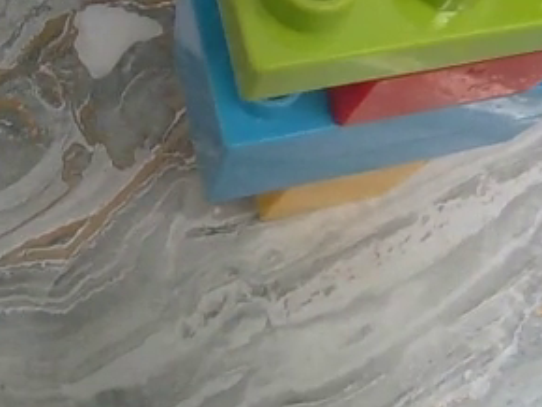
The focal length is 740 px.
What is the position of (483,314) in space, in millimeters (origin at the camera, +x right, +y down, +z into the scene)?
(51, 26, 181)

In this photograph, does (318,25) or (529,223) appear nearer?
(318,25)

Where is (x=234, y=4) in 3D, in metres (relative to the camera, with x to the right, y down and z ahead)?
(-0.004, -0.021, 0.074)

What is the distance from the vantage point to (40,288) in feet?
0.547

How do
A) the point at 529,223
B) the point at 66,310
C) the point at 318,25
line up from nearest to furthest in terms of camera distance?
1. the point at 318,25
2. the point at 66,310
3. the point at 529,223

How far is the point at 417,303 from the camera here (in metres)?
0.179

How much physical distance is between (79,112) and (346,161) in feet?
0.259

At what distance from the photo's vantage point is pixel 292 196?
162mm

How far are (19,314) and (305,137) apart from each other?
0.092 metres

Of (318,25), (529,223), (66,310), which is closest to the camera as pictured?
(318,25)

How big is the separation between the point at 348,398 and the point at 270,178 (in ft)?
0.232

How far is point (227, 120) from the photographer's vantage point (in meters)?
0.100

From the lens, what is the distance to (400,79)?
0.088 m

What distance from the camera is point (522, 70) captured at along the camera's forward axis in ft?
0.322

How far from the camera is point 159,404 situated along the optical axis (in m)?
0.166

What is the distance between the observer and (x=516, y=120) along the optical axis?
0.412 ft

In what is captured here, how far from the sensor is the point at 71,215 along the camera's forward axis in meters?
0.171

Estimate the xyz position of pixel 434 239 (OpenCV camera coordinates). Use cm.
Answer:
(4.0, 0.9, 18.3)

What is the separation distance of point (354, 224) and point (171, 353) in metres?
0.052

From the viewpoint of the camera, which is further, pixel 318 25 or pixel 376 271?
pixel 376 271

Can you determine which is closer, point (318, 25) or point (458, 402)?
point (318, 25)

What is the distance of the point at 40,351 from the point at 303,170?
7.8 centimetres

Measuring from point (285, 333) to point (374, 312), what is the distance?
2.2 cm
